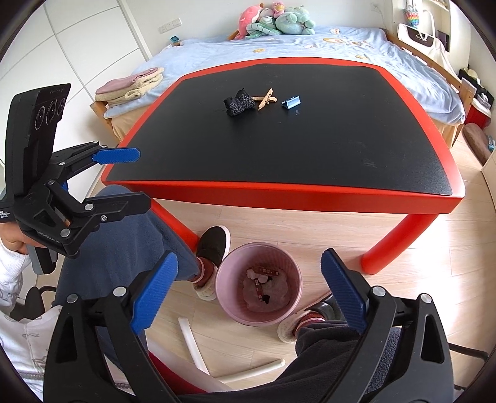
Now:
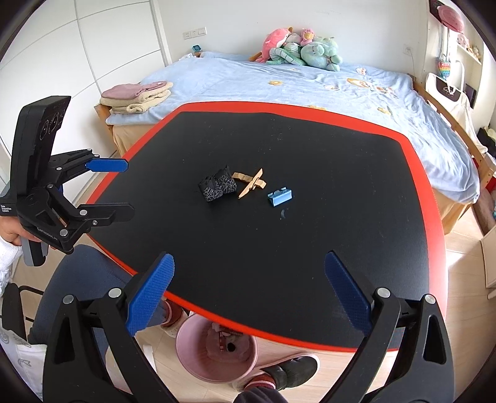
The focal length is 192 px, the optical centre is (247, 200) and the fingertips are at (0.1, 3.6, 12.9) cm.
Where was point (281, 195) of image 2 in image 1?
[292, 99]
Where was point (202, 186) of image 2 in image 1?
[228, 101]
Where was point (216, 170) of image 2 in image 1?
[236, 92]
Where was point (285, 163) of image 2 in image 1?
[288, 86]
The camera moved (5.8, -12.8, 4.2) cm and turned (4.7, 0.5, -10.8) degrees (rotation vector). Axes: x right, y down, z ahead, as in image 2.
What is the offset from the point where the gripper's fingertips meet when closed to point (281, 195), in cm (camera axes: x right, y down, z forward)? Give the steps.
In image 1: (292, 99)
Lens distortion: too large to triangulate
Estimated depth: about 27.1 cm
Right of the camera = (x - centre x) * depth / focal length = (281 - 247) * 27.1 / 192 = 4.8 cm
Down from the camera = (y - centre y) * depth / focal length = (195 - 200) * 27.1 / 192 = -0.7 cm
Offset = (right, down, depth) - fingertips = (4.8, -0.7, 27.1) - (0.1, 3.6, 12.9) = (4.7, -4.3, 14.2) cm
Between the fingers? no
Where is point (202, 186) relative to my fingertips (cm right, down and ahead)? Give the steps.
In image 1: (228, 101)
Lens distortion: too large to triangulate
Estimated depth: about 26.7 cm
Right of the camera: about -6.4 cm
Down from the camera: about -2.0 cm
Offset = (right, down, depth) - fingertips = (-6.4, -2.0, 26.7) - (0.1, 3.6, 12.9) = (-6.5, -5.6, 13.8) cm
Between the fingers? no
